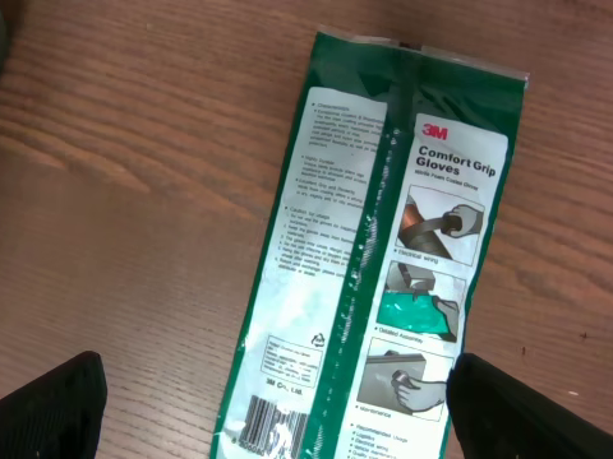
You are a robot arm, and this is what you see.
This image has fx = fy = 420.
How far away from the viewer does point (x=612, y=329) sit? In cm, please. 27.0 cm
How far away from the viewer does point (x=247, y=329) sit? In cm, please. 25.5 cm
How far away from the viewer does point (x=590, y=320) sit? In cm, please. 27.0 cm
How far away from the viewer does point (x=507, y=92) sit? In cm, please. 27.7 cm
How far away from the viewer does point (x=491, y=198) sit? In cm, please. 26.3 cm
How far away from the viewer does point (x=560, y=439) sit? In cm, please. 6.4 cm
